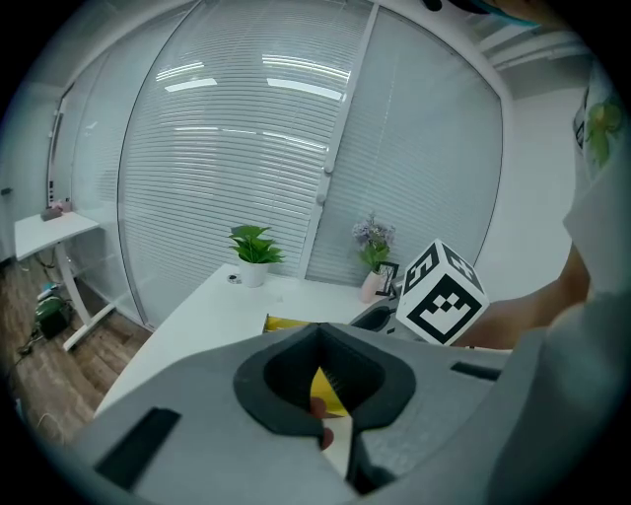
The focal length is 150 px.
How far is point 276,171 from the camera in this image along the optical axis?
0.493 meters

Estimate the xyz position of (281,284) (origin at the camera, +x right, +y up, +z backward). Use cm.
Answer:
(-13.4, -12.2, -54.3)

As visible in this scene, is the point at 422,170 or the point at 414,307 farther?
the point at 422,170

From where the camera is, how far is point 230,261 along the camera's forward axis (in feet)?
1.893

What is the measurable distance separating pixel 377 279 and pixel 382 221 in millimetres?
241

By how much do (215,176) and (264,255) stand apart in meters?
0.379

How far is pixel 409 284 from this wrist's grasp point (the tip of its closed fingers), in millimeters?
96

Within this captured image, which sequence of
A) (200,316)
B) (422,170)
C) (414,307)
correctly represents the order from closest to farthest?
(414,307) < (200,316) < (422,170)

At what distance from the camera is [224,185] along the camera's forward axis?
487mm

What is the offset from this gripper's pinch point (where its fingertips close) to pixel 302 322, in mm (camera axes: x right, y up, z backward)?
(-43, -111, -219)

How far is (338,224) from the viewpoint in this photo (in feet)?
1.875

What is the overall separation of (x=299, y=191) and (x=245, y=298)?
406 mm

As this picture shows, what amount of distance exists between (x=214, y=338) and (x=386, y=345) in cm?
34.9

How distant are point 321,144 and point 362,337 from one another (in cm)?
59.1

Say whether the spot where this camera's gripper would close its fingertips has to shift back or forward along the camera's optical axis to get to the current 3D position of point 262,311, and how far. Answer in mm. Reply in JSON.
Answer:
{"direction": "forward", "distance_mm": 276}

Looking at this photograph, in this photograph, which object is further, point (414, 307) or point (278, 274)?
point (278, 274)

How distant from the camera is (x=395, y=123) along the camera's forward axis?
45.6cm

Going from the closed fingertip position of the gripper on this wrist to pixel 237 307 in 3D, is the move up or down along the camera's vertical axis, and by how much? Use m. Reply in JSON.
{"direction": "down", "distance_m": 0.099}

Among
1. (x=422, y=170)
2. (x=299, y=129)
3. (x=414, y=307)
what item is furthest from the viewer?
(x=422, y=170)

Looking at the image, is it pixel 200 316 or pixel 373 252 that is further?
pixel 373 252

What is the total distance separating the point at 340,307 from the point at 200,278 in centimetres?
63.5

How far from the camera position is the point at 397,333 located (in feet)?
0.447

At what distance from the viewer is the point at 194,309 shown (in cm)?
30.5

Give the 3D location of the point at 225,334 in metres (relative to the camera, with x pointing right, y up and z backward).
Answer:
(-0.205, -0.185, -0.276)

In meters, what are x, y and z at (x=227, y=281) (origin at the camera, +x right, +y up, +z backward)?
(-0.308, -0.102, -0.461)

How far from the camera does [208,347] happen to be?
0.232 m

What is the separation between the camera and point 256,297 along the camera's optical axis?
43.4cm
